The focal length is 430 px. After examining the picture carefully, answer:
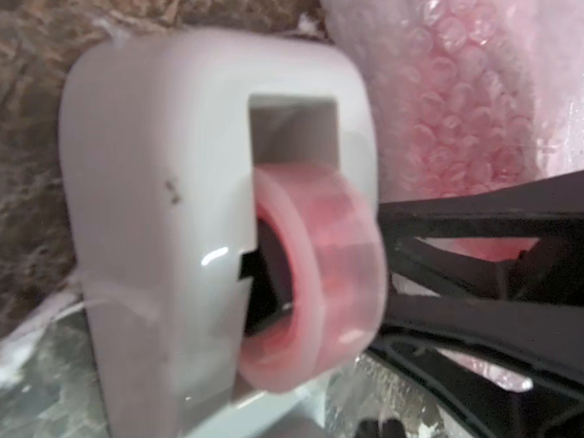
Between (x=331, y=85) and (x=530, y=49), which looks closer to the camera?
(x=331, y=85)

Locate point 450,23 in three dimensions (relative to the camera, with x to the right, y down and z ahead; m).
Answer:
(0.052, -0.060, 0.133)

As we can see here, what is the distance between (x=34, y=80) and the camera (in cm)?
10.7

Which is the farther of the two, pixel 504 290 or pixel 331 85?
pixel 504 290

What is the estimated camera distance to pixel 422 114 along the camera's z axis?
0.146m

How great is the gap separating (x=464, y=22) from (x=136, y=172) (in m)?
0.110

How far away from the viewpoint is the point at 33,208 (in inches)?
4.34

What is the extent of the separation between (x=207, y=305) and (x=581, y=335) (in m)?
0.076

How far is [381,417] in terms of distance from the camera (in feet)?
0.642

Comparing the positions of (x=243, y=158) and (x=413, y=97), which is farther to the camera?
(x=413, y=97)

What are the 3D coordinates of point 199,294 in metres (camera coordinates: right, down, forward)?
(-0.015, 0.012, 0.083)

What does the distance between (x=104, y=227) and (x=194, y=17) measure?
2.39 inches

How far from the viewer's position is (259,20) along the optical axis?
137 millimetres

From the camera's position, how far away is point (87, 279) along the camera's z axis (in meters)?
0.113

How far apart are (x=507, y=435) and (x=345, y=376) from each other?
7.5cm

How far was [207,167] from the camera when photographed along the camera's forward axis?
78 millimetres

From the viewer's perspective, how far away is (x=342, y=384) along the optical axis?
17.7 centimetres

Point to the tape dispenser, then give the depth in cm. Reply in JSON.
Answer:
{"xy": [176, 246], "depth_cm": 8.0}
